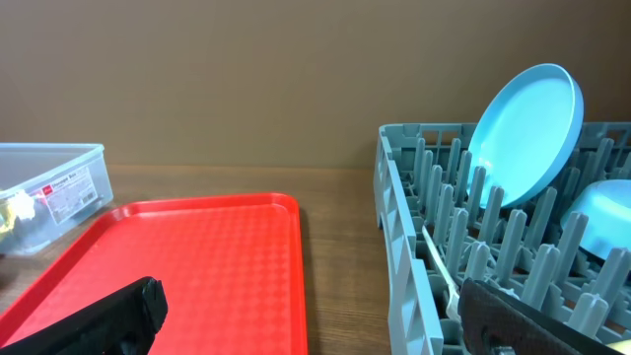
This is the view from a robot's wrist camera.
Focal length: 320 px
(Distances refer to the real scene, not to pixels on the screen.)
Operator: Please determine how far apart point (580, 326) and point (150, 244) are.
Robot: approximately 455 millimetres
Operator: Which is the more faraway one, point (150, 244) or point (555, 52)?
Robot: point (555, 52)
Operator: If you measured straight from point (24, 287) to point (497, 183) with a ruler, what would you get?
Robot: approximately 596 millimetres
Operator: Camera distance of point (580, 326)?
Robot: approximately 210 millimetres
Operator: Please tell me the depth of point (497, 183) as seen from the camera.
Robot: approximately 417 millimetres
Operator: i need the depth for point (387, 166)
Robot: approximately 388 millimetres
